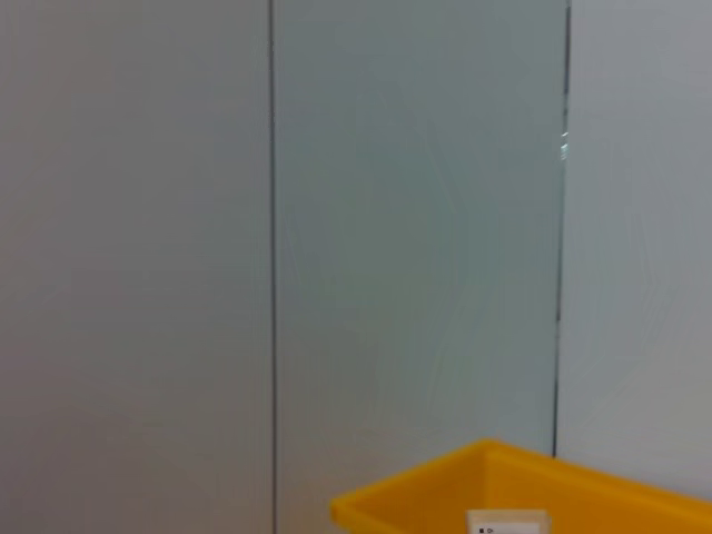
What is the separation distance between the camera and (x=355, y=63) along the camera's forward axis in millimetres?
419

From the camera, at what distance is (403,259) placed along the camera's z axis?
1.550ft

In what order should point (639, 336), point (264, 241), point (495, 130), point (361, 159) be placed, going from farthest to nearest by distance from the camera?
point (639, 336), point (495, 130), point (361, 159), point (264, 241)

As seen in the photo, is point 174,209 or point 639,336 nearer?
point 174,209

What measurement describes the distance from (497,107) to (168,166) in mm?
335

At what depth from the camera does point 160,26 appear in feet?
1.021

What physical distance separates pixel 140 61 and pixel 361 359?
0.228 meters

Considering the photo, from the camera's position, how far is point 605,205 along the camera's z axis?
0.667 metres

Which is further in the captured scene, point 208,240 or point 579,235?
point 579,235

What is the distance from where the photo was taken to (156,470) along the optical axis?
326 mm

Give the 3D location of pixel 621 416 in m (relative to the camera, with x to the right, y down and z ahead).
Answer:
(0.270, 0.146, 0.679)

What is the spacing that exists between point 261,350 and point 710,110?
47.8 cm

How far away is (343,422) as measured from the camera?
0.431 metres

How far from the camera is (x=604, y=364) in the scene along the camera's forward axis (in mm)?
682

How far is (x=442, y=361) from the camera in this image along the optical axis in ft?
1.715

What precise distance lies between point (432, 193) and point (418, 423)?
0.170m

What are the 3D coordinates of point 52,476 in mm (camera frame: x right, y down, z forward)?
(-124, 87, 287)

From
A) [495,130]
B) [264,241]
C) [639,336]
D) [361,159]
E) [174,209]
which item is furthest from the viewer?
[639,336]

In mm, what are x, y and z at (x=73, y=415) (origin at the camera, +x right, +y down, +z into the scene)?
(-117, 62, 292)

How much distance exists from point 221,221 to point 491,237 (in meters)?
0.293

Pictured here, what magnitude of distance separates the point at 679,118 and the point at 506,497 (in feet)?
1.321

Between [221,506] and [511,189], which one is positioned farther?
[511,189]

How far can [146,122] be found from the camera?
1.012ft
